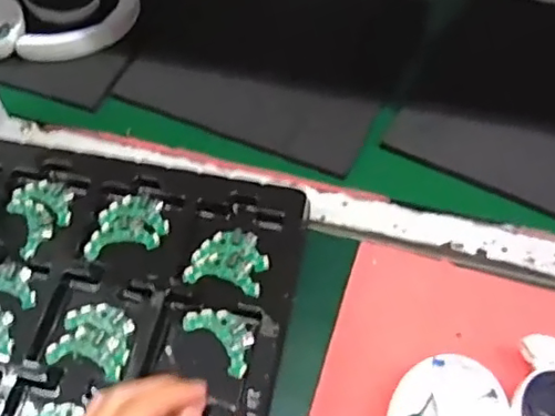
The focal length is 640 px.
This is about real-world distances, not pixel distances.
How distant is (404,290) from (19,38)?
460 millimetres

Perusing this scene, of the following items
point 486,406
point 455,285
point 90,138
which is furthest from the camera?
point 90,138

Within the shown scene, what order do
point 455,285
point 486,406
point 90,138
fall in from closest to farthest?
point 486,406 → point 455,285 → point 90,138

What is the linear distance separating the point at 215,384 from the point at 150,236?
139 millimetres

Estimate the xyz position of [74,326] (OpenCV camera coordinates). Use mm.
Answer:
(-159, 92, 490)

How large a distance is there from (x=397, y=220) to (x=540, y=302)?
0.422 feet

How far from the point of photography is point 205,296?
0.504m

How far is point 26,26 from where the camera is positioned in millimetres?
670

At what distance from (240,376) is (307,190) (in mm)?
182

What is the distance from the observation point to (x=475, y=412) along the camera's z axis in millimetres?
447

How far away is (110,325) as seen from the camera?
0.491m

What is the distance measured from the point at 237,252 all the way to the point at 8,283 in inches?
7.46

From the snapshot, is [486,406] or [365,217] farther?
[365,217]

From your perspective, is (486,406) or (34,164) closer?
(486,406)

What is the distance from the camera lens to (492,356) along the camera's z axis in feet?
1.614

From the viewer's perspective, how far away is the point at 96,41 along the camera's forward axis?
676 millimetres

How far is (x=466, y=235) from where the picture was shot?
0.554m

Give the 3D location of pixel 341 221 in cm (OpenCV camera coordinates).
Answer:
(5.4, 1.2, 56.6)

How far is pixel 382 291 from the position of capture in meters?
0.519

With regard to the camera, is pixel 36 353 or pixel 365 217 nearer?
pixel 36 353

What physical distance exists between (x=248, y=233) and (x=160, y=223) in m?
0.078

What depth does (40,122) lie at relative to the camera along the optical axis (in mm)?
632

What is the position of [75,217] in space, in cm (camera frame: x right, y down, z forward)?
(-17.7, 0.9, 54.5)
